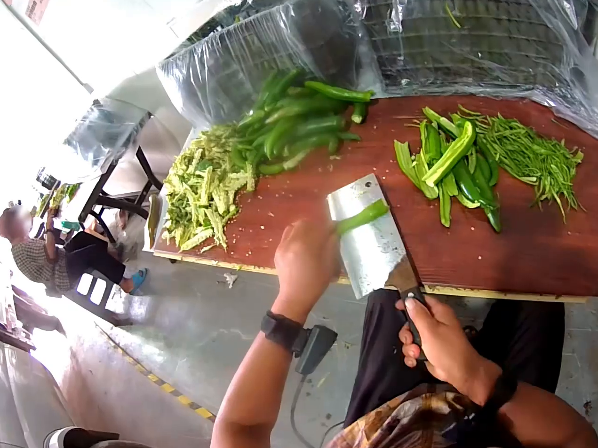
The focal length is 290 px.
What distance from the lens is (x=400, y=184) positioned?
427 millimetres

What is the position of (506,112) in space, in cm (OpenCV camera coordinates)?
(37.5, -21.7, 40.4)

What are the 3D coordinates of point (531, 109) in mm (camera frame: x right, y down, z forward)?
(434, -234, 387)

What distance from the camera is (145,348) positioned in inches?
55.89

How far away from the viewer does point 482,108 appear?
0.436 m

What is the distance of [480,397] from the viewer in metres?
0.224

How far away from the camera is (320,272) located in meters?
0.366

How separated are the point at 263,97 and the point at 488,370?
618 mm

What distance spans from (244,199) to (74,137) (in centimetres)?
120.2

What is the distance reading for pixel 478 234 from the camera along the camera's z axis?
341 mm

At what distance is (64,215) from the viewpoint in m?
1.303

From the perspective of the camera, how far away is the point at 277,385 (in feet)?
1.036

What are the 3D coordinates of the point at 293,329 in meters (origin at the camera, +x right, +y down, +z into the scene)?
(-0.008, 0.134, 0.352)

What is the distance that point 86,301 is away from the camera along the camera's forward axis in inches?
65.76

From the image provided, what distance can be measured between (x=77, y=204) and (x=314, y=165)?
144.9 cm

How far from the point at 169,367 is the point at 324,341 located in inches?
53.10
